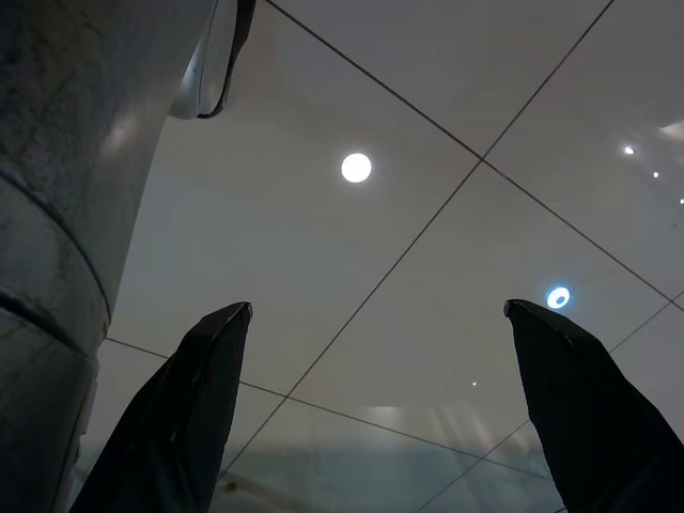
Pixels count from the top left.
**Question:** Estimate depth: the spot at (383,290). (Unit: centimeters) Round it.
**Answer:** 75 cm

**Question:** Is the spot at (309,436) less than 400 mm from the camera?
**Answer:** No

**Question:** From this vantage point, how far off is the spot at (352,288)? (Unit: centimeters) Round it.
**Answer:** 75 cm

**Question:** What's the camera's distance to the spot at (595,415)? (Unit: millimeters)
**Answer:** 77 mm

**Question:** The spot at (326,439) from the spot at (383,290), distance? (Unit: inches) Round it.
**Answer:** 15 in

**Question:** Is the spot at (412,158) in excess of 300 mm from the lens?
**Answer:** Yes

